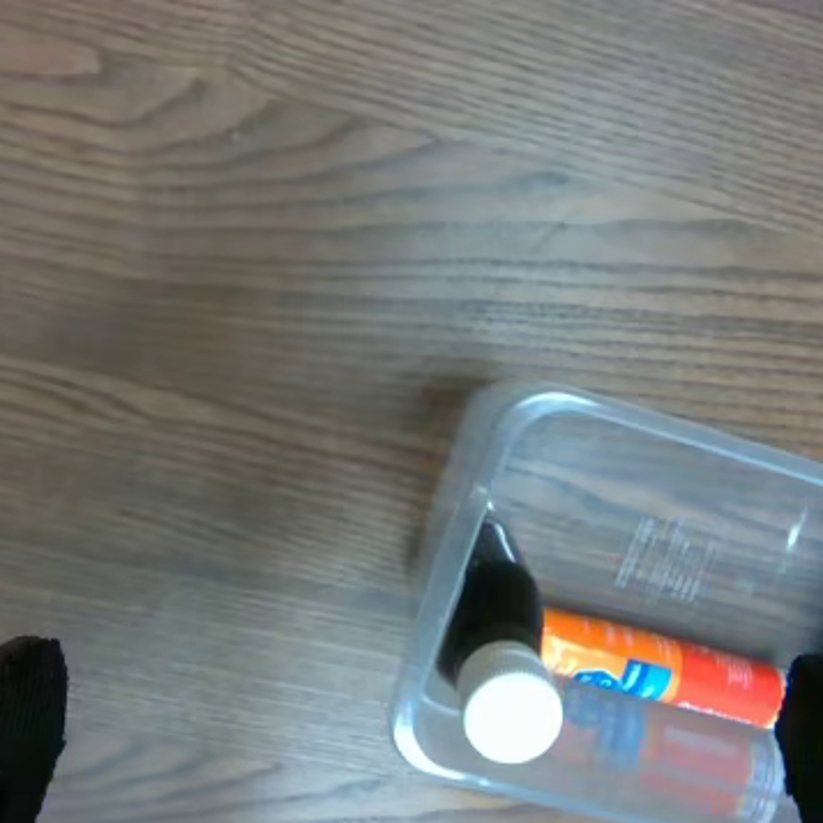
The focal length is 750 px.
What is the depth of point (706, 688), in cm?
31.9
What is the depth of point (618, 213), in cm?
31.0
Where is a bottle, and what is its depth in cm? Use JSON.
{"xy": [492, 667], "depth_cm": 22.5}
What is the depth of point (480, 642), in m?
0.24
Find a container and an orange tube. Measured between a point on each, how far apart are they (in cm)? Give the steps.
Container: pixel (701, 538), depth ≈ 34.1 cm
Orange tube: pixel (635, 660), depth ≈ 31.6 cm
Gap across the image ≈ 6.1 cm
Depth gap = 34.1 − 31.6 = 2.5 cm
Straight-line distance = √(gap across the image² + depth gap²) = √(6.1² + 2.5²) = 6.6 cm
